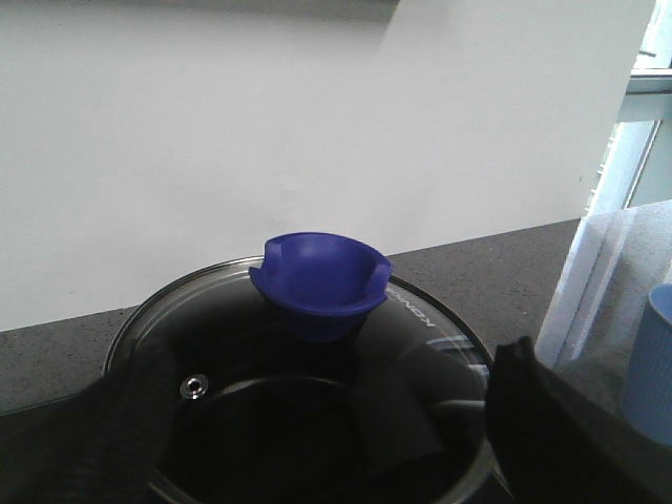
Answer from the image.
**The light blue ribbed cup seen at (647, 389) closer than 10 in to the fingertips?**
No.

